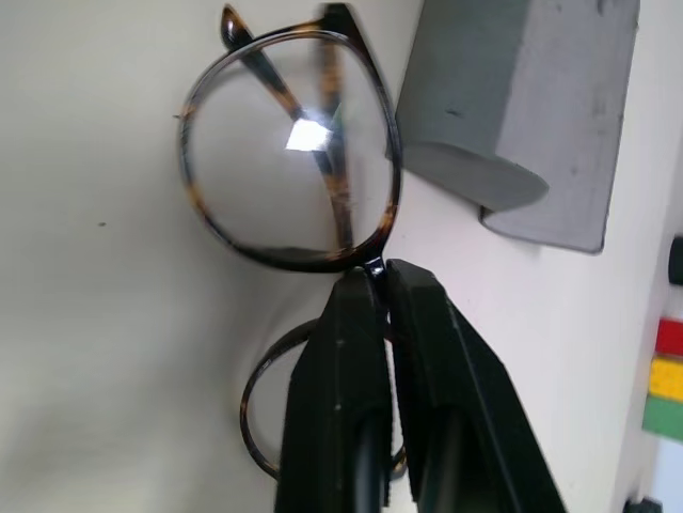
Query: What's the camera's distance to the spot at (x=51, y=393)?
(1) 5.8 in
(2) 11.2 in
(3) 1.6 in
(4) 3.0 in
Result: 4
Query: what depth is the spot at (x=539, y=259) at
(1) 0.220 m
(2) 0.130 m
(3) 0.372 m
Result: 1
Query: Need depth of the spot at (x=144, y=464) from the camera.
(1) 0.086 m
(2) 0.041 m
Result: 1
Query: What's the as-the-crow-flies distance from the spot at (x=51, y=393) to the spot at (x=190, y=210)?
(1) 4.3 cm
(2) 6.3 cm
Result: 1
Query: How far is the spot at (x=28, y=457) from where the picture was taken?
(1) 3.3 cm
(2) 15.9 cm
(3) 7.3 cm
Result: 3
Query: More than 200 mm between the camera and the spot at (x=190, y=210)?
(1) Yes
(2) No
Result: 2
